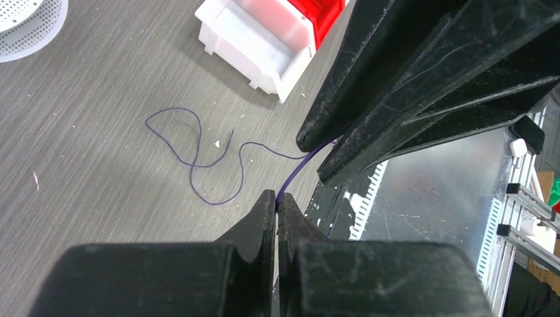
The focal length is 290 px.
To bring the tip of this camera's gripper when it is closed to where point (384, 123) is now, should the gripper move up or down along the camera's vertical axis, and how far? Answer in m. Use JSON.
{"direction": "up", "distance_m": 0.029}

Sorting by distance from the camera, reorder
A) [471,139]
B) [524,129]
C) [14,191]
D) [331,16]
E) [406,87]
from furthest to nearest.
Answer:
[524,129] → [471,139] → [331,16] → [14,191] → [406,87]

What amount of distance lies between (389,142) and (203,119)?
1.304ft

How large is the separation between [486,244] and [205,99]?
726 millimetres

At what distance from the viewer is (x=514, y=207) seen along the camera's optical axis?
736 mm

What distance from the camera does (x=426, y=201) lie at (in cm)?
62.4

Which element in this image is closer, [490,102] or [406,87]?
[406,87]

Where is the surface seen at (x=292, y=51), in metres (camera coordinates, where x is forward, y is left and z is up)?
(0.526, -0.024, 0.200)

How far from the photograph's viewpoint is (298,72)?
1.609 ft

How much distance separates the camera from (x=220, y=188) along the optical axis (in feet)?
1.502

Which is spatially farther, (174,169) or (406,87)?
(174,169)

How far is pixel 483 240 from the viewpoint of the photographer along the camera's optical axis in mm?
685

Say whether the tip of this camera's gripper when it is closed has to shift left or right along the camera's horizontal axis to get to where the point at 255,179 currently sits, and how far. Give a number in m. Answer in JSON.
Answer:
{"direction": "left", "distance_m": 0.038}

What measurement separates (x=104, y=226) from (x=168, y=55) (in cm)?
26.9

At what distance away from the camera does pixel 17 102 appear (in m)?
0.367

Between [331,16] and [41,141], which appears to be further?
[331,16]

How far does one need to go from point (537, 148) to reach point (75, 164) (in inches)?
42.07

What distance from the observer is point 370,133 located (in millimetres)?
89

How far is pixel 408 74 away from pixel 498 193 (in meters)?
0.836

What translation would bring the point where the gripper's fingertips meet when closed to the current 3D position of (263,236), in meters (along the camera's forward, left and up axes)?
(-0.065, 0.002, -0.005)

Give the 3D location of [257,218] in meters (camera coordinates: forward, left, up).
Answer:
(0.100, 0.008, -0.020)

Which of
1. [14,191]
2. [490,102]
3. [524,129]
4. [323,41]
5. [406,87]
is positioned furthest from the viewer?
[524,129]

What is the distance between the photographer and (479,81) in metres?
0.089

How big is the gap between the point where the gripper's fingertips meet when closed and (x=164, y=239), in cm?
33.3

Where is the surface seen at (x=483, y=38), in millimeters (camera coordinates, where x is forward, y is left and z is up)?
(64, -46, 28)

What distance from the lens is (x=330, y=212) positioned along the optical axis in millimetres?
529

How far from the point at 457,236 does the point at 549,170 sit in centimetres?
45.7
